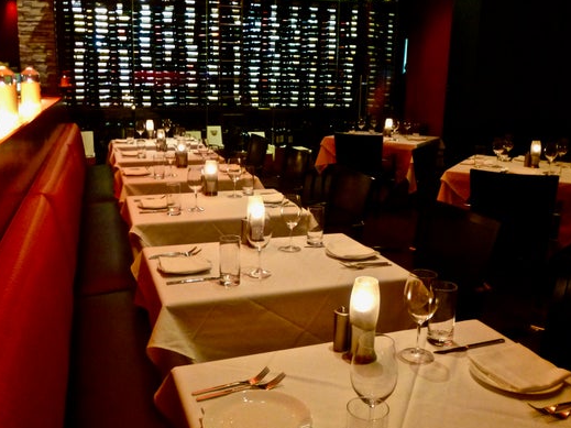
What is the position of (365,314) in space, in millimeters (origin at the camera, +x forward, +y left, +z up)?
(1504, -206, -256)

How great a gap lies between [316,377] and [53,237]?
138 centimetres

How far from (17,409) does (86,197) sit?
4010 millimetres

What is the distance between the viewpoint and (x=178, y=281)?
2.04 metres

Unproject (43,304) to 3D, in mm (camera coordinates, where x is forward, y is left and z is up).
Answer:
(1753, 716, -267)

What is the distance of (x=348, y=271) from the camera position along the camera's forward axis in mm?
2202

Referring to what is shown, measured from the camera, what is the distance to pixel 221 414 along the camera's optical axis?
1.26 metres

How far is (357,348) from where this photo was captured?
130 cm

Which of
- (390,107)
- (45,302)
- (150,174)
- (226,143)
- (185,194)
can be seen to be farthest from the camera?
(390,107)

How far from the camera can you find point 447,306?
1.60 metres

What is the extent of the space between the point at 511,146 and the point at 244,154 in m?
2.41

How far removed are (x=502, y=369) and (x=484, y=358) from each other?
0.19 feet

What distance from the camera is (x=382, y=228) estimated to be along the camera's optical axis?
19.0 feet

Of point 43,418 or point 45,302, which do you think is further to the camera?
point 45,302

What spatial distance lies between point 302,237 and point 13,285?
1.31m

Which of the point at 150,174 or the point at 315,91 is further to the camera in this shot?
the point at 315,91

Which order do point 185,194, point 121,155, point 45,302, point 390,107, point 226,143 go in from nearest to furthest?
point 45,302, point 185,194, point 121,155, point 226,143, point 390,107

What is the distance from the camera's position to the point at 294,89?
355 inches

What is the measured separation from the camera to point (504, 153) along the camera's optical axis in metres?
5.20

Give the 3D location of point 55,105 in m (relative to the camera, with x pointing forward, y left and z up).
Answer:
(5.60, 2.19, 1.04)

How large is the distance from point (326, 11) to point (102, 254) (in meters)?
6.57

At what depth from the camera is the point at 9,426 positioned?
1.15 m

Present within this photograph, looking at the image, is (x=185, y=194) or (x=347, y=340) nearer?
(x=347, y=340)
